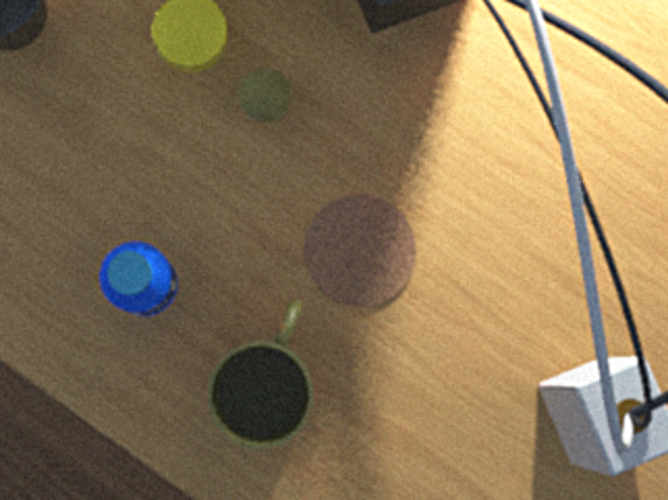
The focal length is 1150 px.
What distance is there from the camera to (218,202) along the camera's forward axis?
2.993ft

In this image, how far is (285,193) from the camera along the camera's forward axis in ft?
3.00

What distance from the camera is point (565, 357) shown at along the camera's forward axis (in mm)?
915

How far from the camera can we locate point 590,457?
2.745 feet

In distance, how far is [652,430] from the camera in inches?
31.42

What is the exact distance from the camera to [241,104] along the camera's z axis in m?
0.90

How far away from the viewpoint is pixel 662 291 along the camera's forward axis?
925mm

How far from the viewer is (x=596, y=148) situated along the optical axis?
36.78 inches

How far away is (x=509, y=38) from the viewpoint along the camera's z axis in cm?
72.0
